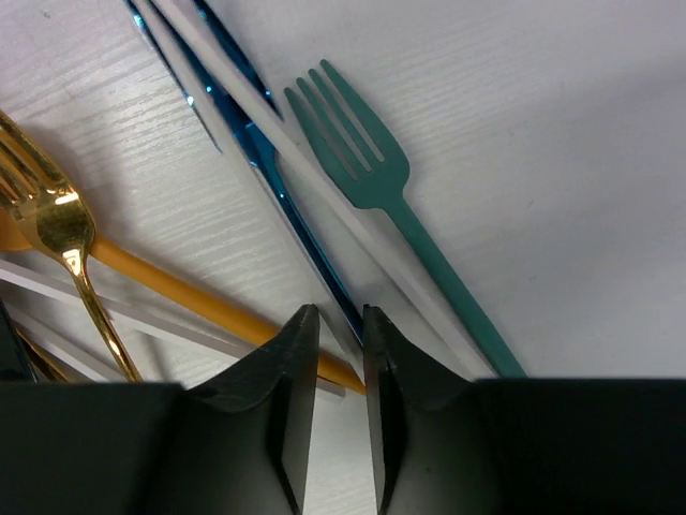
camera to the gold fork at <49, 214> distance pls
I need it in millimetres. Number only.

132

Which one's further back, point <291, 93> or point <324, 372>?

point <324, 372>

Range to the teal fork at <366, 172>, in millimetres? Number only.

138

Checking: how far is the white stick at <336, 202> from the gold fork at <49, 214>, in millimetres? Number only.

91

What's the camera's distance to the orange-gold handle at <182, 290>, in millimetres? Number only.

145

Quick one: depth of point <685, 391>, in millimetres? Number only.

33

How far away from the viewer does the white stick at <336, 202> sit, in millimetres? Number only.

142

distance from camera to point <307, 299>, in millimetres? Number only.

152

